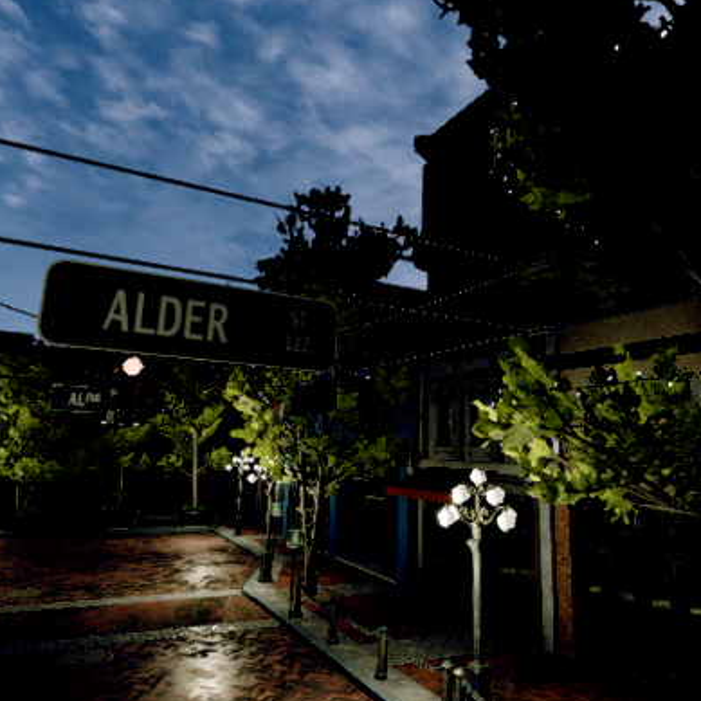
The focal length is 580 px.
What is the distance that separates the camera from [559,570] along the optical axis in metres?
12.4

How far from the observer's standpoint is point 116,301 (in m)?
3.27

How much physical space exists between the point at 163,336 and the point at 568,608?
462 inches

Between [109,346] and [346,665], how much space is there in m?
9.82

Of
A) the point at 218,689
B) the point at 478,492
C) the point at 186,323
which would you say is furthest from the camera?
the point at 218,689

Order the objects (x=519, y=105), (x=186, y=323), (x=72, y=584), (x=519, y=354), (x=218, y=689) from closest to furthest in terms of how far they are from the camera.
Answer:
1. (x=186, y=323)
2. (x=519, y=105)
3. (x=519, y=354)
4. (x=218, y=689)
5. (x=72, y=584)

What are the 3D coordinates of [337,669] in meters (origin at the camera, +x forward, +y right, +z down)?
(11.14, -0.23, 5.94)

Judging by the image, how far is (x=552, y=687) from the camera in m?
10.4

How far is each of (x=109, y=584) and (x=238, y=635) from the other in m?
6.10

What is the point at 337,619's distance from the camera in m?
14.1

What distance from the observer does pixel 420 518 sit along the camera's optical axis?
17.5m

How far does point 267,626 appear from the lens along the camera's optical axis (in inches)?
540

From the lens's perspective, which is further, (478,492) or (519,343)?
(478,492)

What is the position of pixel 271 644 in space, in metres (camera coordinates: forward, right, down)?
(12.53, -1.66, 6.15)

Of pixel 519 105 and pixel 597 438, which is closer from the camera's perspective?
pixel 519 105

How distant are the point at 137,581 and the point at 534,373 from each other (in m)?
15.6

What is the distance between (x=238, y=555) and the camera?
72.9 feet

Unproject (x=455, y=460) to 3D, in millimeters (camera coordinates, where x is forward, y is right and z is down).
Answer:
(16048, 2897, 2977)

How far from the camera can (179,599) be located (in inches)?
622

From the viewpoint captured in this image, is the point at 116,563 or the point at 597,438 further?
the point at 116,563

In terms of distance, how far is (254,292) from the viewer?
365 centimetres

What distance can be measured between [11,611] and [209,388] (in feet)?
48.8

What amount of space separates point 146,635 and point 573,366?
1105 centimetres
